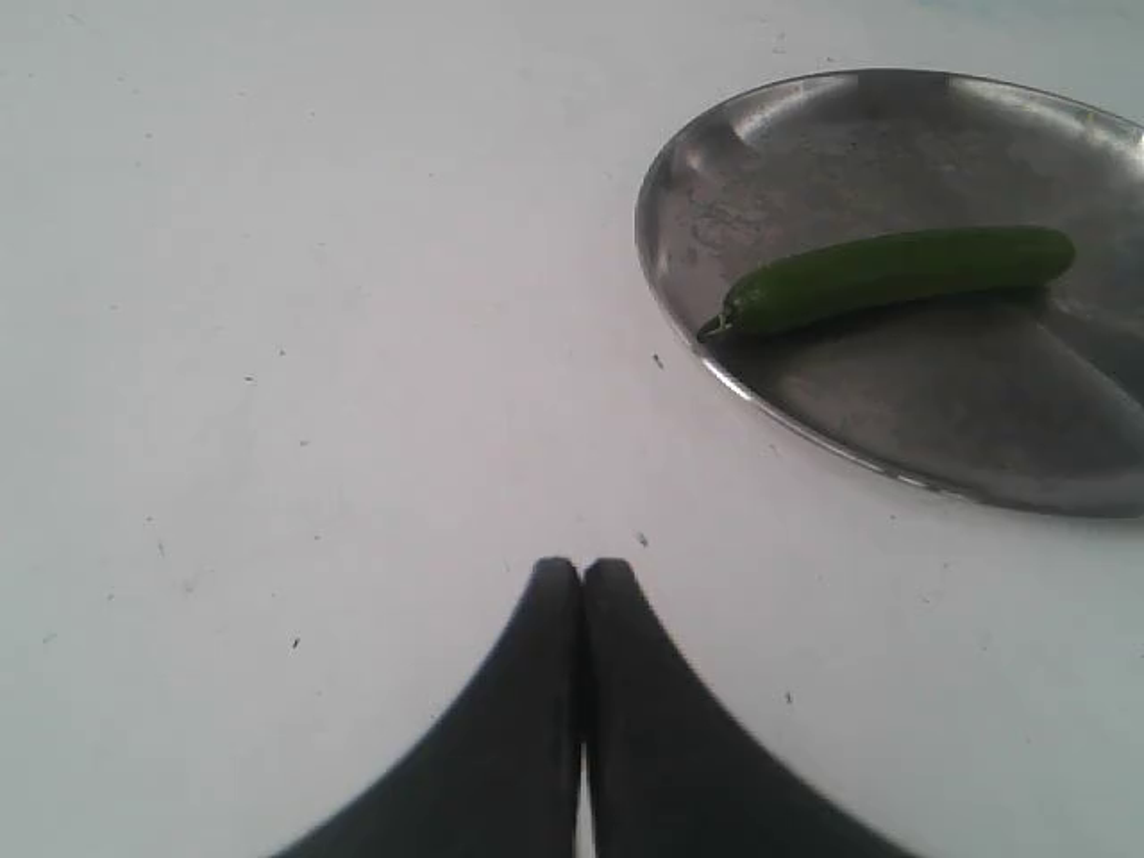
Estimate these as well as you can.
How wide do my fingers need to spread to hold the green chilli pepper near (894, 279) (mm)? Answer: Probably around 22 mm.
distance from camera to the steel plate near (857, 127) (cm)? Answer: 36.6 cm.
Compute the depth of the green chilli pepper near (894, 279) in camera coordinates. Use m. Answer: Roughly 0.270 m from the viewpoint.
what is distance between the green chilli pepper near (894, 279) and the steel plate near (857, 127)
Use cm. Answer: 12.3 cm or so.
